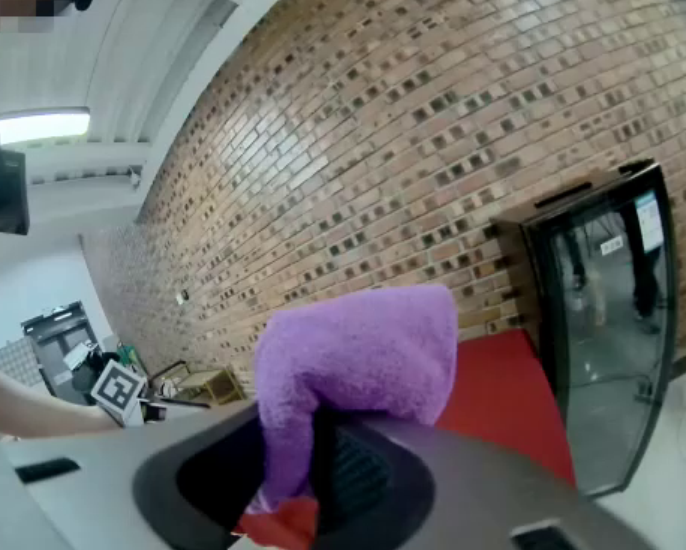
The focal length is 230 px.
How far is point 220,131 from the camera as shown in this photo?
108.2cm

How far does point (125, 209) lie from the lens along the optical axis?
1542 millimetres

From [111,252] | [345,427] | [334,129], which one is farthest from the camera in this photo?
[111,252]

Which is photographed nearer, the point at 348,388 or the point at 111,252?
the point at 348,388

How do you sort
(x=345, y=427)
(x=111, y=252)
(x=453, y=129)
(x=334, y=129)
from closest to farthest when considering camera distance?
(x=345, y=427)
(x=453, y=129)
(x=334, y=129)
(x=111, y=252)

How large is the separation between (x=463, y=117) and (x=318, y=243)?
78.6 cm

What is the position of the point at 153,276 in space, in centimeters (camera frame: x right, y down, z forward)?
(-206.0, 0.4, 191.8)

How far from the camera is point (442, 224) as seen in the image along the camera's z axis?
0.848 m

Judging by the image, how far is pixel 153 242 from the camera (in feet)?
5.678

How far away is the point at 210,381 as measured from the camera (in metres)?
1.520

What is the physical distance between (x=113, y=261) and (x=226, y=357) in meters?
3.154

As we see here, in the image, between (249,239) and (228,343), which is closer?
(249,239)

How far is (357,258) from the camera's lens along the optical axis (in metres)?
1.015

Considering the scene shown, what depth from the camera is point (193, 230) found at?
1.410m

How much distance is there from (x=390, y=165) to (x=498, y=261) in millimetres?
540

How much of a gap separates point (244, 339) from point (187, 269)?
0.783 metres

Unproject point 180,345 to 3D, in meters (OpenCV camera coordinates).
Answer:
(-1.813, 0.816, 2.052)

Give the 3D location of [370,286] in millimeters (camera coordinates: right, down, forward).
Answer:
(125, 53, 1028)

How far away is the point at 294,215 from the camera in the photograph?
3.510ft

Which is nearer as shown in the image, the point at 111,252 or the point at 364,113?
the point at 364,113

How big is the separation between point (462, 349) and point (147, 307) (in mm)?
3341

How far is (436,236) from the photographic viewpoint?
0.868 metres

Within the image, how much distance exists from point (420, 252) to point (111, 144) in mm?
2508
